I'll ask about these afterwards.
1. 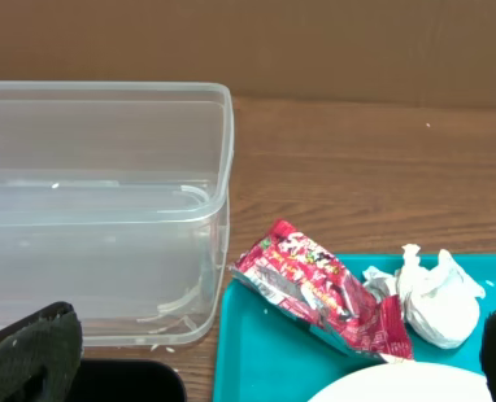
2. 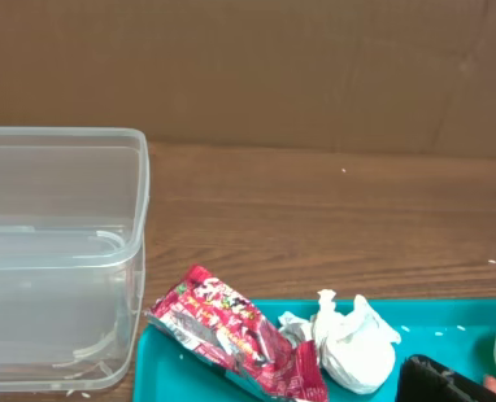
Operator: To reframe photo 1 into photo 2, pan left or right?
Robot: right
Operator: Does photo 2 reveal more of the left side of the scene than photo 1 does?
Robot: no
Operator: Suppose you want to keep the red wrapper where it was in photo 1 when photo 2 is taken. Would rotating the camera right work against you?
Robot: yes
